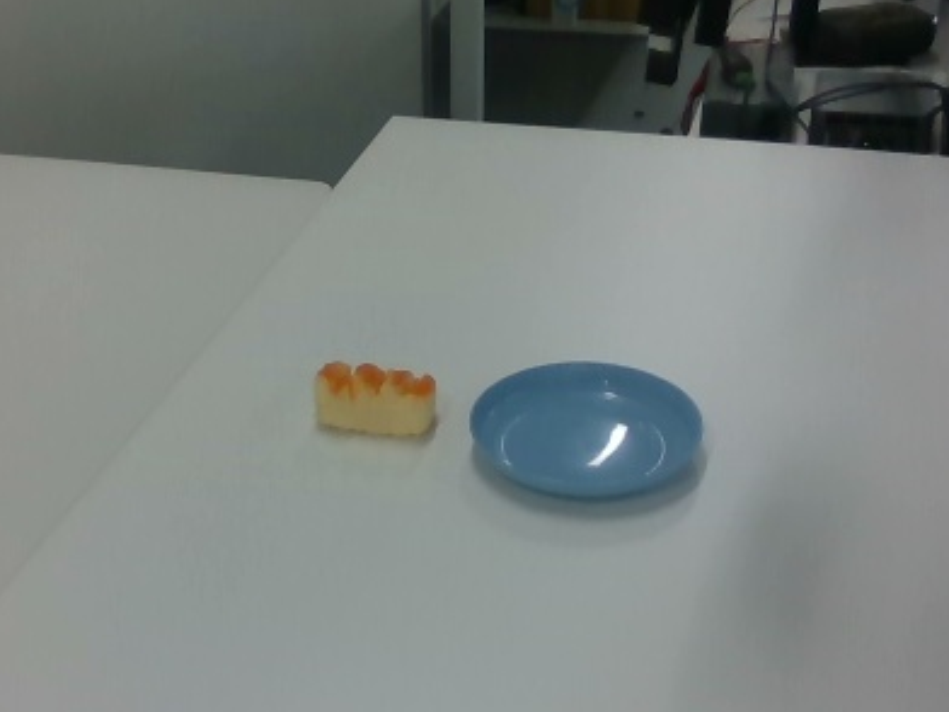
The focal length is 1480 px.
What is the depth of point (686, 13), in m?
1.01
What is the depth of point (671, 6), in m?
0.99
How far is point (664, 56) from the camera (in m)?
1.03
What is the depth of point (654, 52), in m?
1.03
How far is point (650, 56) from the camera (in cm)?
103.3
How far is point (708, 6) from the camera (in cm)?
109.3
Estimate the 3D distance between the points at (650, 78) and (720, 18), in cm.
9.6
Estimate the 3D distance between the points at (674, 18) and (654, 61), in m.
0.04
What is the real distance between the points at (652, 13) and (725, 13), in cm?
11.8
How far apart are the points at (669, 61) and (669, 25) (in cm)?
4.0
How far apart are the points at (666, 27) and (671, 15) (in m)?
0.009
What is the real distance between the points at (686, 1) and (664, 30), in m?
0.03
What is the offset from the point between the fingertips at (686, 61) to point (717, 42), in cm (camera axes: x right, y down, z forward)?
3.0, -2.2, 2.3
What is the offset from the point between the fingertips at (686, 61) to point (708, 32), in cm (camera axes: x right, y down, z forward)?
2.3, -2.9, 2.4
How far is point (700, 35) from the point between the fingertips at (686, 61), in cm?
4.4
